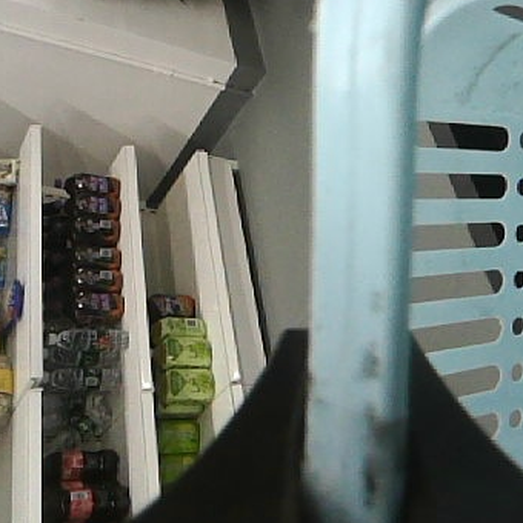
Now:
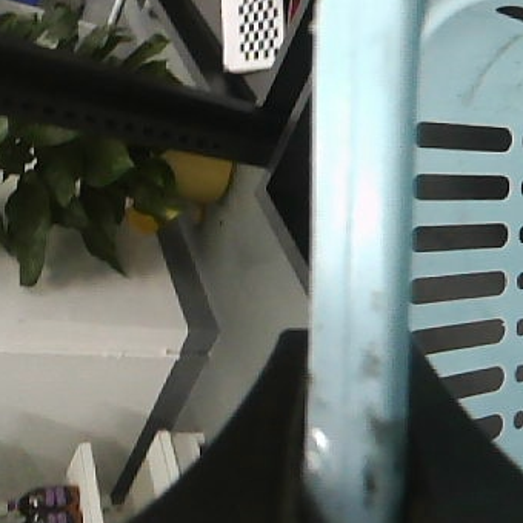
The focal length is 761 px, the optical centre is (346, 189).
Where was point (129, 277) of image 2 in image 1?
[186, 3]
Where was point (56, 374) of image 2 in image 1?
[107, 80]
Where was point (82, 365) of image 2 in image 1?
[133, 76]
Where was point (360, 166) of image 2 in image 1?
moved
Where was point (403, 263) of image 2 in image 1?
moved
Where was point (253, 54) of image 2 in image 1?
out of view
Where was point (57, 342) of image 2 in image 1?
[112, 48]
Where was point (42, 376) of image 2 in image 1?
[95, 78]
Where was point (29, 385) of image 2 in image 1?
[82, 85]
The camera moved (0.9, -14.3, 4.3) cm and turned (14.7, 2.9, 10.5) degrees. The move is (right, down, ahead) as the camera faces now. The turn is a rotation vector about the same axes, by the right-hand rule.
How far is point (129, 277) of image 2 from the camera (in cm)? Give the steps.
Same point in image 1: (186, 3)
Lens distortion: small
Corrected for the turn = (186, 3) rotated by (-14.7, -2.9, -10.5) degrees = (136, 235)
Shift in y = 235 - 277 = -42 px
Pixels from centre = 235 - 189 = 46 px
Depth = (focal length · move down - pixels from centre · move ahead) / shift = (761 · (-14.3) - 46 · 4.3) / (-42) = (-10882.3 - 197.8) / (-42) = -11080.1 / (-42) = 263.8 cm
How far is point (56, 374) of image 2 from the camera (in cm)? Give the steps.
Same point in image 1: (107, 80)
Lens distortion: small
Corrected for the turn = (107, 80) rotated by (-14.7, -2.9, -10.5) degrees = (65, 325)
Shift in y = 325 - 374 = -49 px
Pixels from centre = 325 - 189 = 136 px
Depth = (focal length · move down - pixels from centre · move ahead) / shift = (761 · (-14.3) - 136 · 4.3) / (-49) = (-10882.3 - 584.8) / (-49) = -11467.1 / (-49) = 234.0 cm
